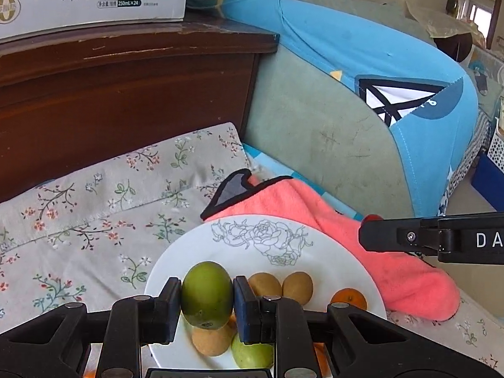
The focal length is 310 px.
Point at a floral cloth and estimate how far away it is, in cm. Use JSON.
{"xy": [87, 236], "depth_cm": 29.2}
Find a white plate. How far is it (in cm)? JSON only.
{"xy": [247, 243], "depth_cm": 29.2}
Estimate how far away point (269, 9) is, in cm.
39.3
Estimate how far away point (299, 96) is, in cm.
41.0
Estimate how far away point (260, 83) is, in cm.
45.5
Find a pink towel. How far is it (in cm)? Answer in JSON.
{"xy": [418, 289], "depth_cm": 24.7}
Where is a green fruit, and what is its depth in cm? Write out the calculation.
Pixel: (208, 285)
Endpoints: (207, 261), (207, 329)
Size in pixels = 329 - 261 = 68 px
Actual size ≈ 3.4 cm
Distance = focal length * actual size / size in pixels = 310 * 3.4 / 68 = 15.5 cm
